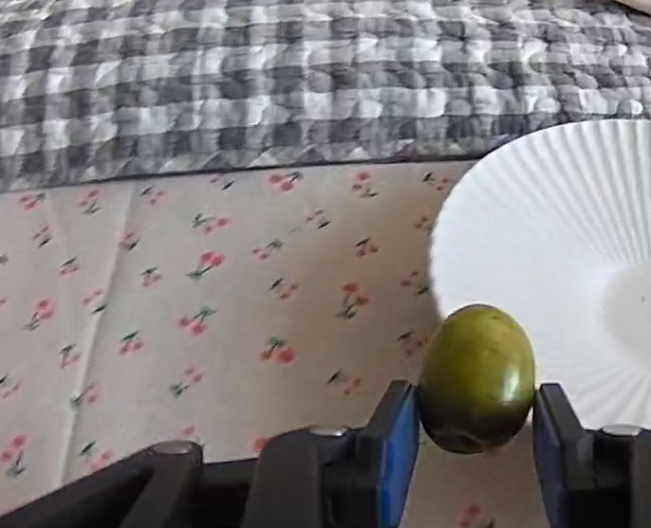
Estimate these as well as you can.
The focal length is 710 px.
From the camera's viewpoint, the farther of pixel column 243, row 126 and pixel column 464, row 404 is pixel column 243, row 126.
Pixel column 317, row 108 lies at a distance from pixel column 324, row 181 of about 4.1cm.
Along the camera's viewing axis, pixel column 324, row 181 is 37.5cm out.
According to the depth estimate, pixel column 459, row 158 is 37.9cm from the camera.
